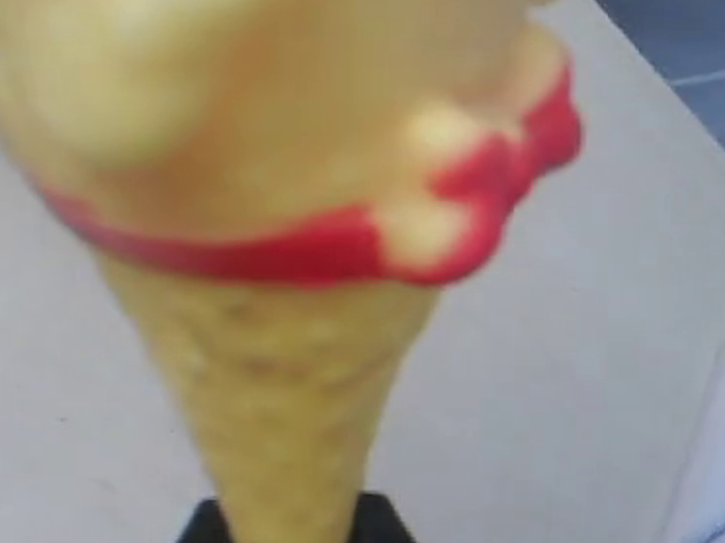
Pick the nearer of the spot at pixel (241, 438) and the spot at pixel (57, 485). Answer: spot at pixel (241, 438)
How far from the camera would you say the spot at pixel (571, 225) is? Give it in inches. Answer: 22.8
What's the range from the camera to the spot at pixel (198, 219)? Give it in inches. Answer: 2.8
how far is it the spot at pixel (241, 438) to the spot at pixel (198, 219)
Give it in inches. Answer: 1.0
